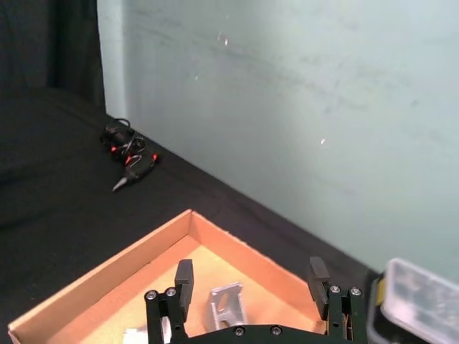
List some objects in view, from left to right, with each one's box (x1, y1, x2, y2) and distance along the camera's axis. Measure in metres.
cardboard box: [9, 211, 323, 344], 0.264 m
clear plastic container: [381, 258, 459, 344], 0.285 m

